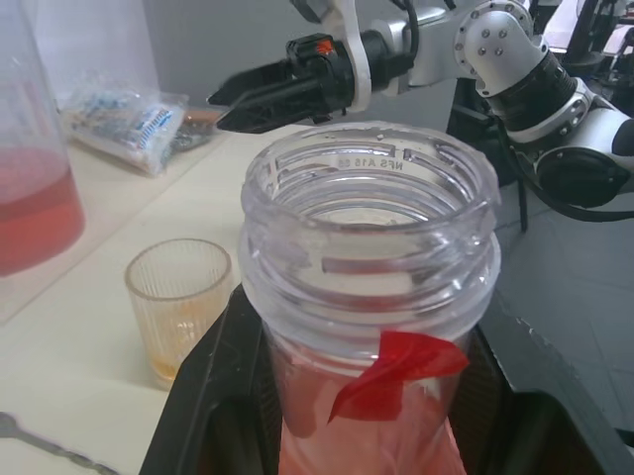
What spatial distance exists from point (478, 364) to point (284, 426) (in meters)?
0.036

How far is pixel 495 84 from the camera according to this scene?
11.81 inches

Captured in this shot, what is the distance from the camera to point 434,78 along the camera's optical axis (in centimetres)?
30.5

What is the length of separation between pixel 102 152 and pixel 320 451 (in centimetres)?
66.1

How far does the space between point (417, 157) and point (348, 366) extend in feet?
0.131

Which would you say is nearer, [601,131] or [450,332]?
[450,332]

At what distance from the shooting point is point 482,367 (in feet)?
0.199

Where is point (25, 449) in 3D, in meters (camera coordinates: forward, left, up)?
(0.247, 0.184, -0.135)

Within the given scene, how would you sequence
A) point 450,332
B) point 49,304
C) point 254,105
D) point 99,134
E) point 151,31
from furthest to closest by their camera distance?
point 151,31, point 99,134, point 49,304, point 254,105, point 450,332

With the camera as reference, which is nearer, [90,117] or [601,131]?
[601,131]

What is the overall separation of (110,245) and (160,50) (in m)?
0.602

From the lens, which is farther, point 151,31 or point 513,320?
point 151,31

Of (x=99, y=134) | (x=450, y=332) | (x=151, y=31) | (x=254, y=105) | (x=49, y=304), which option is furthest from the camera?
(x=151, y=31)

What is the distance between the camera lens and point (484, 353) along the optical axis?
2.39 inches

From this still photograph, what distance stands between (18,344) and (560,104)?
0.476m

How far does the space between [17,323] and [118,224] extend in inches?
6.35

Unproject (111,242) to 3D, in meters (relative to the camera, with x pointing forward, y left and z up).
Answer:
(0.436, 0.227, -0.005)

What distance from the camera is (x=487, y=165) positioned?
0.064 meters

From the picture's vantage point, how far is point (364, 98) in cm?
28.3

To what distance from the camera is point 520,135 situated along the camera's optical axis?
12.69 inches

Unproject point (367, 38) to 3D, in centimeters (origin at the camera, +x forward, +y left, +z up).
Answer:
(28.3, -3.9, 14.7)

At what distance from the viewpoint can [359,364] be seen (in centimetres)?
5.7

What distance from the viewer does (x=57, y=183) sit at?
400 millimetres
